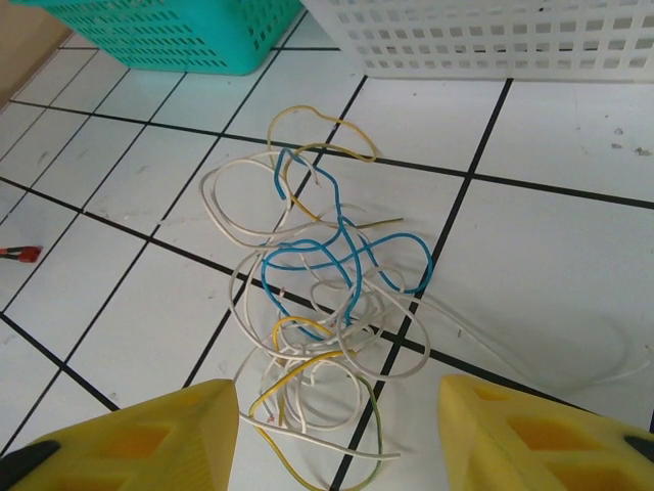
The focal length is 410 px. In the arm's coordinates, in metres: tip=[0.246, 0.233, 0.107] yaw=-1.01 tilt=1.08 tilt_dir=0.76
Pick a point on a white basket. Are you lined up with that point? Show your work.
White basket: pixel (542, 40)
Where the gripper would land if lowered straight down: (414, 449)
Offset right in the image ≈ 0.095 m
Offset up in the image ≈ 0.174 m
Image right, in the arm's axes = (cos(yaw), sin(yaw)) = (cos(-1.01), sin(-1.01)) = (0.532, -0.847)
Image up, in the arm's axes = (-sin(yaw), cos(yaw)) = (0.847, 0.532)
Move = offset right × image right + offset up × image up = 0.095 × (0.532, -0.847) + 0.174 × (0.847, 0.532) = (0.198, 0.012) m
Target = tip + move = (0.246, 0.233) + (0.198, 0.012) = (0.444, 0.245) m
Length of the move = √(0.198² + 0.012²) = 0.198 m
Lined up (within 0.02 m)? 0.198 ≥ 0.02, so no
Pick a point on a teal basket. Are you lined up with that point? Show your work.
Teal basket: pixel (209, 36)
Where the gripper would land if lowered straight down: (414, 449)
Offset right in the image ≈ -0.107 m
Offset up in the image ≈ 0.281 m
Image right, in the arm's axes = (cos(yaw), sin(yaw)) = (cos(-1.01), sin(-1.01)) = (0.532, -0.847)
Image up, in the arm's axes = (-sin(yaw), cos(yaw)) = (0.847, 0.532)
Move = offset right × image right + offset up × image up = -0.107 × (0.532, -0.847) + 0.281 × (0.847, 0.532) = (0.181, 0.240) m
Target = tip + move = (0.246, 0.233) + (0.181, 0.240) = (0.427, 0.473) m
Length of the move = √(0.181² + 0.240²) = 0.301 m
Lined up (within 0.02 m)? 0.301 ≥ 0.02, so no
